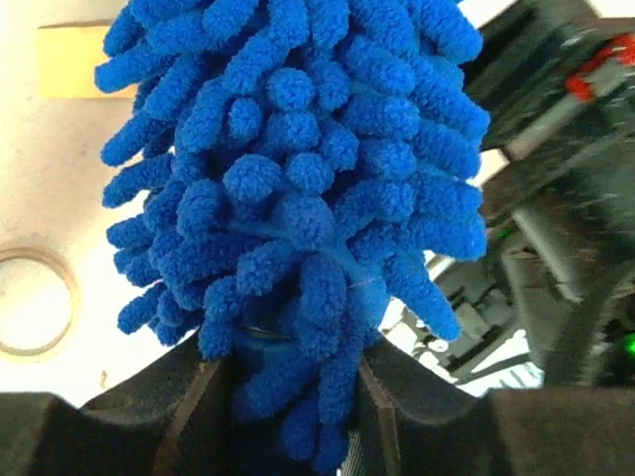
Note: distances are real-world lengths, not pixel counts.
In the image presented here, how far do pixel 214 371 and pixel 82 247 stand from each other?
1.133 feet

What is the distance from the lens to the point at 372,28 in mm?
101

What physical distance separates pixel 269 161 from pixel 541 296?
0.226 m

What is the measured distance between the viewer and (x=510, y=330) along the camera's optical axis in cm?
39.8

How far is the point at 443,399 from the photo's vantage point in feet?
0.246

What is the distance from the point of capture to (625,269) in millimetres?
161

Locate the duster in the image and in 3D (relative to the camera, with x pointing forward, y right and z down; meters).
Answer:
(307, 127), at (0.099, -0.002, -0.021)

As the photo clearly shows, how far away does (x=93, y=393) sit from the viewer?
0.401 meters

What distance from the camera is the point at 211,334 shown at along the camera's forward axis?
0.104 meters

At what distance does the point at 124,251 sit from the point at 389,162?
7.2 centimetres

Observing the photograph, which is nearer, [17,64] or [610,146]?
[610,146]

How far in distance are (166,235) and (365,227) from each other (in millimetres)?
45

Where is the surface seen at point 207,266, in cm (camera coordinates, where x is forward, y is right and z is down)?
(10.4, -2.2, 0.6)

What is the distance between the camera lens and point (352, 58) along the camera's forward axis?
10.2 cm

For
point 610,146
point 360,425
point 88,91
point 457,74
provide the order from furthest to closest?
point 88,91
point 610,146
point 457,74
point 360,425

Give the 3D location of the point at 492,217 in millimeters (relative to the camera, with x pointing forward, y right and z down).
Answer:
(184, 62, -7)

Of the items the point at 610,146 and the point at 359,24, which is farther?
the point at 610,146

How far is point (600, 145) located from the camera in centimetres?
15.9
